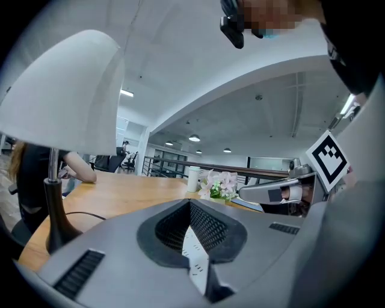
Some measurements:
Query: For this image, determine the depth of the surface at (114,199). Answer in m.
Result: Approximately 0.29 m.
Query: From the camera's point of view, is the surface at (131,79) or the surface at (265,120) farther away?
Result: The surface at (265,120).
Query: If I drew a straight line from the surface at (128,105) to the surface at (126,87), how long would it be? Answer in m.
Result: Approximately 0.77 m.
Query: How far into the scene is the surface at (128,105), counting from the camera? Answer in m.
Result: Approximately 3.18 m.
